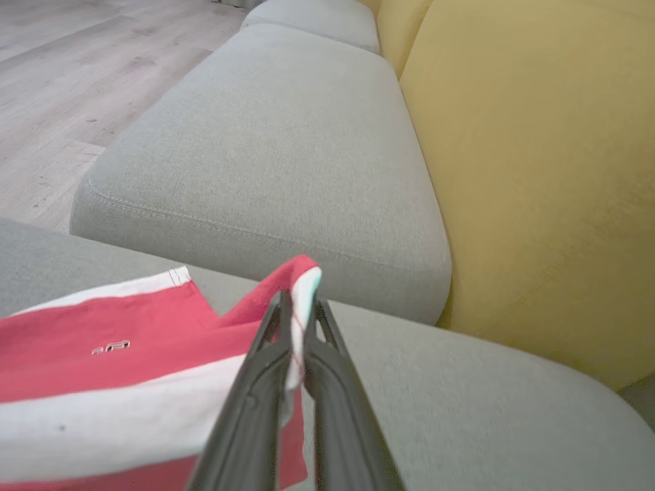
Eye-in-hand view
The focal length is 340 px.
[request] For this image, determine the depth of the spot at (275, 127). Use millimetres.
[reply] 589 mm
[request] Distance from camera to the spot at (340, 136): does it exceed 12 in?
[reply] yes
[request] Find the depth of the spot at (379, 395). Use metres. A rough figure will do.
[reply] 0.26 m
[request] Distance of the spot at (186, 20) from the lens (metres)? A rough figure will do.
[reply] 2.29 m
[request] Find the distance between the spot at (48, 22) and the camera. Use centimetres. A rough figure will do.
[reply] 174 cm
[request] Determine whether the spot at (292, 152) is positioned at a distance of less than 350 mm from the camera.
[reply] no
